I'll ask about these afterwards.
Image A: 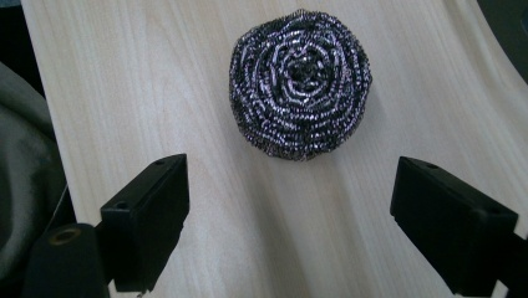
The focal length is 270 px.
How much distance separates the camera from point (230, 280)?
About 136 mm.
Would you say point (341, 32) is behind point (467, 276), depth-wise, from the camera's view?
Yes.
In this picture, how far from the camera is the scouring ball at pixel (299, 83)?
About 101 mm.
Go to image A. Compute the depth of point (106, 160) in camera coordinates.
About 145 mm.
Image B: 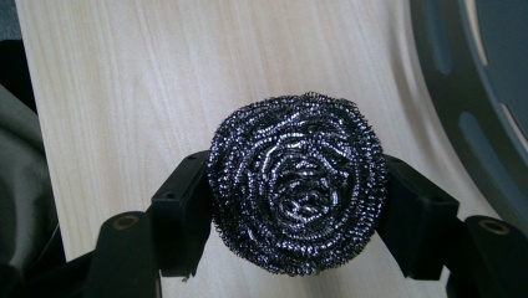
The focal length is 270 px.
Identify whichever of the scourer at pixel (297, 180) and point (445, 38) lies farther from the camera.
Point (445, 38).
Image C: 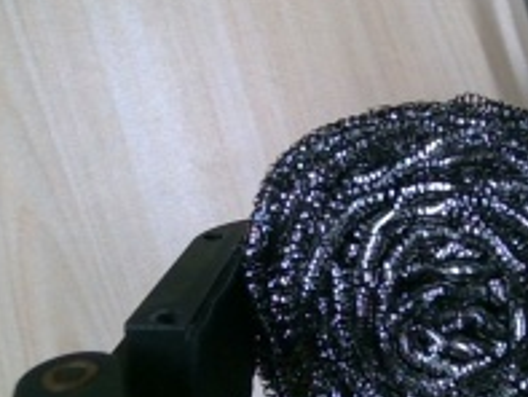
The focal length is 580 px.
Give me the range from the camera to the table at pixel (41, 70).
About 201 mm.
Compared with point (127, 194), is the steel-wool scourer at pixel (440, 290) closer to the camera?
Yes.
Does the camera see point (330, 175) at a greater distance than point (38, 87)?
No.
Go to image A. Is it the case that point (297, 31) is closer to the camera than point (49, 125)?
Yes.
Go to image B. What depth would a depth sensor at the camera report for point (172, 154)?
About 164 mm.
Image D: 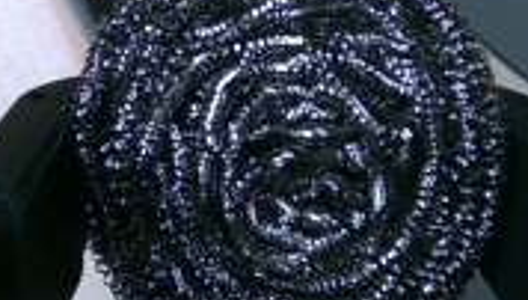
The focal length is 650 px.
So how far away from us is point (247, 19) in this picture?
About 66 mm.
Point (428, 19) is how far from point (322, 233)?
About 25 mm.
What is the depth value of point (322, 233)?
About 68 mm.
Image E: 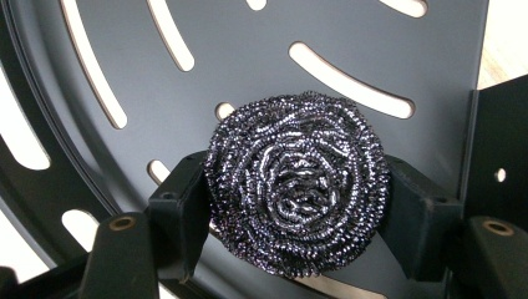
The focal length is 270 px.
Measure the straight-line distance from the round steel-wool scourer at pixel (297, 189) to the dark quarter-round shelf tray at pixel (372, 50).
About 77 mm.
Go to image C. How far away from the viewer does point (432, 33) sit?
About 168 mm.
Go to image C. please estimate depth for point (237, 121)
About 182 mm.
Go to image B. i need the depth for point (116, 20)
About 173 mm.
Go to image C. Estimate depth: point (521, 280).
About 60 mm.
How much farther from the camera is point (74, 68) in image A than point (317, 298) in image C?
82 mm.
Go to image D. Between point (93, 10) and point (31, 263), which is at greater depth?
Point (93, 10).
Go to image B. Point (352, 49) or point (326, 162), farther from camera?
Point (352, 49).
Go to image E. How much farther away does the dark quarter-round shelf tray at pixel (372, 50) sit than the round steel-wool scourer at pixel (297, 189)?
About 45 mm.
